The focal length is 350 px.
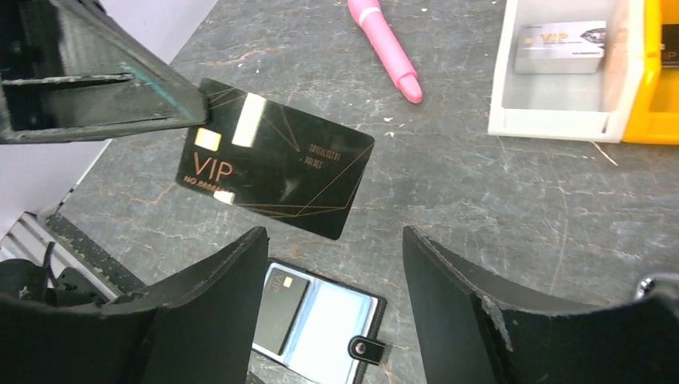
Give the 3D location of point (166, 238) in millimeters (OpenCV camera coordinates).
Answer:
(-253, 66, 506)

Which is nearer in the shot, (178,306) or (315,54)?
(178,306)

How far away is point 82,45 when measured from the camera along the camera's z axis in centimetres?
15.0

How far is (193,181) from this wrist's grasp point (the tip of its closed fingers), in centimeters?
7.2

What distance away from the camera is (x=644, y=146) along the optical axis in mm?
347

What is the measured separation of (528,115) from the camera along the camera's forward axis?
355 millimetres

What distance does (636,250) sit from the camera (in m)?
0.313

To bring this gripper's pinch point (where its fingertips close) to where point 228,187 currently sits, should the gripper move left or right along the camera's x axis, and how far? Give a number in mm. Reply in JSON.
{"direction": "left", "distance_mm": 50}

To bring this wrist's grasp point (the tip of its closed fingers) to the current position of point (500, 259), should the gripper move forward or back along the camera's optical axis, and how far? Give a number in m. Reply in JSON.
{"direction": "forward", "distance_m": 0.198}

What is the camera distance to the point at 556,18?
406 mm

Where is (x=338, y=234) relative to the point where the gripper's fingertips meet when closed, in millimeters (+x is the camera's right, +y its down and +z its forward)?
(1, 2, 13)

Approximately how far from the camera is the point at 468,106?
0.432 metres

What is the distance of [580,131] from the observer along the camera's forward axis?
341 mm

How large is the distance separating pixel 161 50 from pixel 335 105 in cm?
49.9

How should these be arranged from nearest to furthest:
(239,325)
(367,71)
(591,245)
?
(239,325) → (591,245) → (367,71)

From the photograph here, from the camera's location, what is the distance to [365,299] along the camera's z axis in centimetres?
36.8

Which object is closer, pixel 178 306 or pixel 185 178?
pixel 178 306

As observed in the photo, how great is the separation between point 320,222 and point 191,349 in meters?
0.094

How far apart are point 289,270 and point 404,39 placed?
1.217 feet

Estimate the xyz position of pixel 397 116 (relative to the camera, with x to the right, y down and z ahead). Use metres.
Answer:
(0.079, -0.103, 0.460)

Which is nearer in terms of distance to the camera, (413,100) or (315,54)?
(413,100)

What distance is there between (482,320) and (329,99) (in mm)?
475

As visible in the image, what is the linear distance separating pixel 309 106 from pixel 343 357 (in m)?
0.347

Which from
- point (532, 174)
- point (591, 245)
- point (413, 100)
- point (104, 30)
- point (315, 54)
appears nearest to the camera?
point (104, 30)

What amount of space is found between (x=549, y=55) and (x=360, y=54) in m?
0.255

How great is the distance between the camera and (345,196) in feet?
0.520

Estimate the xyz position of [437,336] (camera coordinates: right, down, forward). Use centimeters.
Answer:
(2.9, 4.1, 9.9)
